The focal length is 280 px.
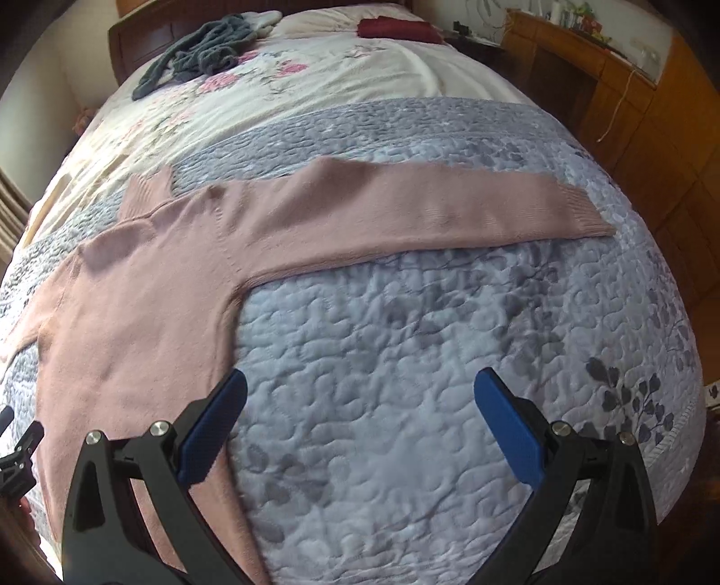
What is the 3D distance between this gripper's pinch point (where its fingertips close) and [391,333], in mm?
91

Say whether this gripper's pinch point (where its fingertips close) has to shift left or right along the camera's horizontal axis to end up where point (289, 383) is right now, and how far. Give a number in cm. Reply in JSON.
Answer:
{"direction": "left", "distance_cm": 5.7}

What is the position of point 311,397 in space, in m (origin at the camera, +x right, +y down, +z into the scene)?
(-0.037, 0.077, 0.198)

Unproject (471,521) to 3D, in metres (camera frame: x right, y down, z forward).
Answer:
(0.081, 0.166, 0.139)

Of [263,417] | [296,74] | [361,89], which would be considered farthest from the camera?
[296,74]

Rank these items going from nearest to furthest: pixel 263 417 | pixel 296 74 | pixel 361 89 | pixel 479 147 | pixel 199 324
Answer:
pixel 263 417 < pixel 199 324 < pixel 479 147 < pixel 361 89 < pixel 296 74

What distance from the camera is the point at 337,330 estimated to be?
220 mm

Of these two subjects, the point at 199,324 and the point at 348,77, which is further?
the point at 348,77

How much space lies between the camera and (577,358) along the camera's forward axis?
189 mm

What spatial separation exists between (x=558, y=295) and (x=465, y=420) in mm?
153

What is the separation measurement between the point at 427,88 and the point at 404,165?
0.314 m

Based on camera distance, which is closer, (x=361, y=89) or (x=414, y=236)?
(x=414, y=236)

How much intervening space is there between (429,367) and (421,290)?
65 mm

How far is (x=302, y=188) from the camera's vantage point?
10.97 inches

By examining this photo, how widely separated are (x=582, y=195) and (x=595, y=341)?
0.717 feet

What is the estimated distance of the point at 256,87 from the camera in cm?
51.6

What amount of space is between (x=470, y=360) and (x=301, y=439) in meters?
0.142

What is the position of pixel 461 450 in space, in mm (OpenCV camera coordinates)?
(71, 110, 165)

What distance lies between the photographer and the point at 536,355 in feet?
0.622

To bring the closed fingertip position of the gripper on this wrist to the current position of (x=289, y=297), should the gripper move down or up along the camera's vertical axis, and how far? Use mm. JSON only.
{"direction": "up", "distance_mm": 35}

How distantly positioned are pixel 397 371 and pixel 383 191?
0.186 meters

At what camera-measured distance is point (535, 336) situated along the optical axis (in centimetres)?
19.8

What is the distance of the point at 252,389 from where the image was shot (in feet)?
0.665

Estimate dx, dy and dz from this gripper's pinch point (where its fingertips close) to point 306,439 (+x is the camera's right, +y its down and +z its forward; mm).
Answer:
(-42, 72, 55)

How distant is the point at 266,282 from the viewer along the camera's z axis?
249 mm

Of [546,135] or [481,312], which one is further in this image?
[546,135]

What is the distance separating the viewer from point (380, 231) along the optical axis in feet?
0.850
